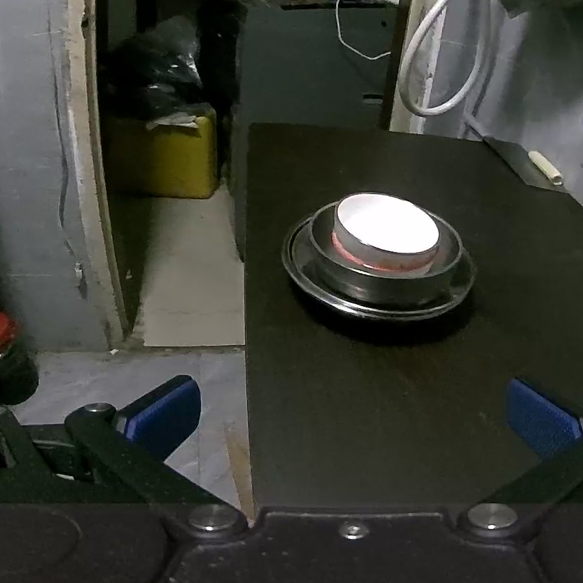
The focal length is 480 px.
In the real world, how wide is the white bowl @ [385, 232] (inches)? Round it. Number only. 3
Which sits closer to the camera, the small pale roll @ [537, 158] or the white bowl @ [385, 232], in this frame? white bowl
